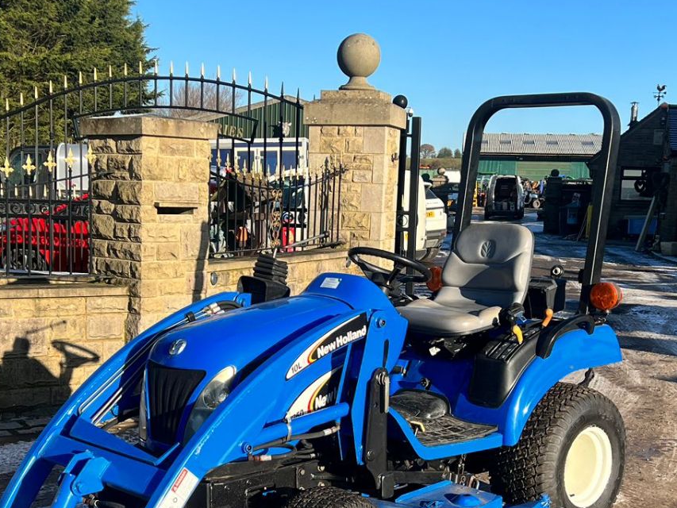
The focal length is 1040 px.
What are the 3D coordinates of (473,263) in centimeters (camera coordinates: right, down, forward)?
(72, 6, 559)

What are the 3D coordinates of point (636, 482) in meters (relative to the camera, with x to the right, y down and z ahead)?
(1.84, 1.41, 6.41)

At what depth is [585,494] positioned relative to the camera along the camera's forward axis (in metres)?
5.30

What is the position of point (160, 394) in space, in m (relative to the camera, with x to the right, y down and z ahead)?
(-0.72, 0.57, 4.10)

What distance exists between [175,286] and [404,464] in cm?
381

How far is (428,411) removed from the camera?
469cm

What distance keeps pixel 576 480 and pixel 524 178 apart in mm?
53725

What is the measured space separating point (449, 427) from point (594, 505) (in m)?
1.04

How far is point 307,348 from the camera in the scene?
410 cm

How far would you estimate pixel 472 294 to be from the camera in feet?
18.1

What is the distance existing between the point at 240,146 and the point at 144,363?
12024mm

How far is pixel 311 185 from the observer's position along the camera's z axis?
1037cm

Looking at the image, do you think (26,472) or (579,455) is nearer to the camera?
(26,472)

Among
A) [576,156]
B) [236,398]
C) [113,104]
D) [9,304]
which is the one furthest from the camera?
[576,156]

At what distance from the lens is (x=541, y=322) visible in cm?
517

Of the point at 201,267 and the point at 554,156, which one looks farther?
the point at 554,156

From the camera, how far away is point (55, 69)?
34.5 meters

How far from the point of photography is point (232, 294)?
199 inches

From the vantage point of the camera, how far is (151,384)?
417 cm

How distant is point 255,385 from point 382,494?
2.95 feet

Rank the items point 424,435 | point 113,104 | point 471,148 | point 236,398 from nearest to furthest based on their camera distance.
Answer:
point 236,398 < point 424,435 < point 471,148 < point 113,104

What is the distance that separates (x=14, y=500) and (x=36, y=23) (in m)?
34.4

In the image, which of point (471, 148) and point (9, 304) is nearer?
point (471, 148)
